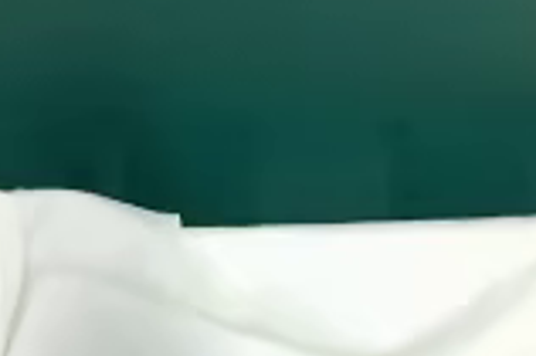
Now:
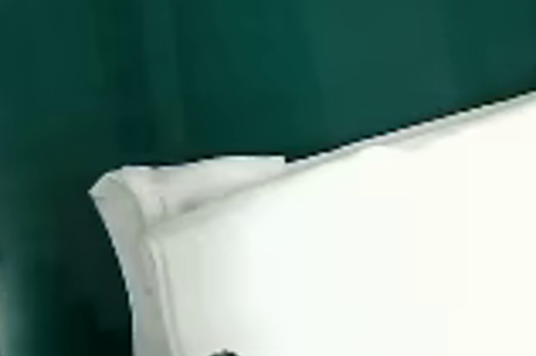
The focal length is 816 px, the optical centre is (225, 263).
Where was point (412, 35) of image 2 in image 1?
[385, 50]
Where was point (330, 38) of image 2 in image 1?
[283, 34]
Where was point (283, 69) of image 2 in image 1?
[218, 59]
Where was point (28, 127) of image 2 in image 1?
out of view
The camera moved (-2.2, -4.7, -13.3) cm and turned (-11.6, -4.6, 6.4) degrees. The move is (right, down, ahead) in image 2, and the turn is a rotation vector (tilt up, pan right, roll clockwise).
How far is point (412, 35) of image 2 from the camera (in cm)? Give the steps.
Match in image 1: (385, 50)
Lens distortion: small
Without the rotation = (385, 50) rotated by (11.6, 4.6, -6.4) degrees = (433, -168)
Shift in y = -168 - 35 = -203 px
Pixels from centre = -168 - 263 = -431 px
Depth = (focal length · move down - pixels from centre · move ahead) / shift = (816 · (-4.7) - (-431) · (-13.3)) / (-203) = (-3835.2 - 5732.3) / (-203) = -9567.5 / (-203) = 47.1 cm
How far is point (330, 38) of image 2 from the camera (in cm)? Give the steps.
Match in image 1: (283, 34)
Lens distortion: small
Without the rotation = (283, 34) rotated by (11.6, 4.6, -6.4) degrees = (319, -170)
Shift in y = -170 - 38 = -208 px
Pixels from centre = -170 - 263 = -433 px
Depth = (focal length · move down - pixels from centre · move ahead) / shift = (816 · (-4.7) - (-433) · (-13.3)) / (-208) = (-3835.2 - 5758.9) / (-208) = -9594.1 / (-208) = 46.1 cm
